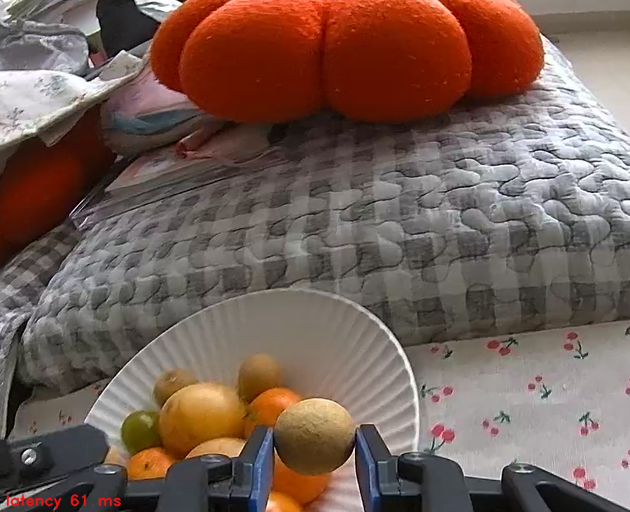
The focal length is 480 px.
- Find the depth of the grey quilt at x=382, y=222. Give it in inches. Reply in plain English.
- The camera sees the grey quilt at x=382, y=222 at a depth of 11.4 inches.
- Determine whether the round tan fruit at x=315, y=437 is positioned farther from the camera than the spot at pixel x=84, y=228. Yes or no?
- no
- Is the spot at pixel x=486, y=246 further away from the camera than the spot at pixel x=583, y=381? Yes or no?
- yes
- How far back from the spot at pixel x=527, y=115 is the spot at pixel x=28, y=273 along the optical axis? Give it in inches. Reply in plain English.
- Taking the spot at pixel x=527, y=115 as the reference, the spot at pixel x=28, y=273 is farther away by 5.4 inches.
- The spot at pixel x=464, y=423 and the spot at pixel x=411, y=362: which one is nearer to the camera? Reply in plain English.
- Of the spot at pixel x=464, y=423 and the spot at pixel x=411, y=362, the one in front from the camera's view is the spot at pixel x=464, y=423.
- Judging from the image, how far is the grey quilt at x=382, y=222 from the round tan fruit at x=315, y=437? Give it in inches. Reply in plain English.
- The grey quilt at x=382, y=222 and the round tan fruit at x=315, y=437 sit about 7.2 inches from each other.
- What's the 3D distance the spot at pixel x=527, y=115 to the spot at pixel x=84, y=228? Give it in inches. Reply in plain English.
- The distance from the spot at pixel x=527, y=115 to the spot at pixel x=84, y=228 is 16.6 inches.
